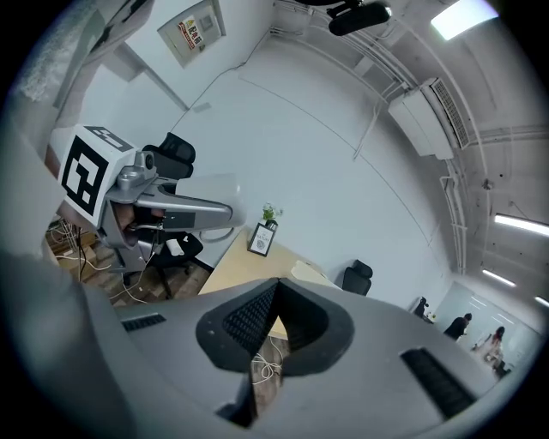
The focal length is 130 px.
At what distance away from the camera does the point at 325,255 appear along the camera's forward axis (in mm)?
1484

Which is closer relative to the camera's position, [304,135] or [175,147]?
[175,147]

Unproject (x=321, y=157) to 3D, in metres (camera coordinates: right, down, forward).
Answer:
(0.492, -0.652, 1.296)

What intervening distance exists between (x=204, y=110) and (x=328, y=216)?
187.6 centimetres

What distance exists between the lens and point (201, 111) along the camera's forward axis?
110.0cm

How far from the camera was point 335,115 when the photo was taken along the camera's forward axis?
1.222m

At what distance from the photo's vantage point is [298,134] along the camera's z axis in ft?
4.071

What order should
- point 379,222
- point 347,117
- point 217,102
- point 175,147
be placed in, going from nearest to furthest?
point 175,147 → point 217,102 → point 347,117 → point 379,222

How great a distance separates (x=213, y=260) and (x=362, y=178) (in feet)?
6.669

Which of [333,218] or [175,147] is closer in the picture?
[175,147]

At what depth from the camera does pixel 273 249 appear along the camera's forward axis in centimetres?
116.5

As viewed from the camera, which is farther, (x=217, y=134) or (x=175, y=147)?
(x=217, y=134)

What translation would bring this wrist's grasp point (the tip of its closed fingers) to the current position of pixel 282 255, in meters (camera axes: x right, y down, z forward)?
(0.067, 0.298, 1.035)

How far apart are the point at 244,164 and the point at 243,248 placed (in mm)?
858

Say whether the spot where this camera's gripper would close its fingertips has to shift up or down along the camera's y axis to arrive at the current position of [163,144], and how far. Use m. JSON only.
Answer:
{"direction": "up", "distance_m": 0.635}

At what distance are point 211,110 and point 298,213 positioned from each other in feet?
5.021

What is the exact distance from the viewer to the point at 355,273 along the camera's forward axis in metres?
1.458

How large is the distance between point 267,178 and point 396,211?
187.4 centimetres

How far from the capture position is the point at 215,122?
3.767 ft

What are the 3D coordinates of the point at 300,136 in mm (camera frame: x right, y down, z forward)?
(264, -863, 1246)

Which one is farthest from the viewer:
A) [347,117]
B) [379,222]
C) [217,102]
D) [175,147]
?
[379,222]

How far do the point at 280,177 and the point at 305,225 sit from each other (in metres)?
0.587

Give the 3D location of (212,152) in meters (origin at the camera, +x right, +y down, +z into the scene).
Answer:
(-0.672, -0.686, 1.203)

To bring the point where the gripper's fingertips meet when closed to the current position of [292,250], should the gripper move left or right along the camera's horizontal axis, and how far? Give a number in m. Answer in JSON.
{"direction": "right", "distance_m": 0.199}

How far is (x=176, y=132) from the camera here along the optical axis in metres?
1.102

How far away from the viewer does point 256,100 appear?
1.144 meters

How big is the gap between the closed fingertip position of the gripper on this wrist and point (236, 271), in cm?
57.2
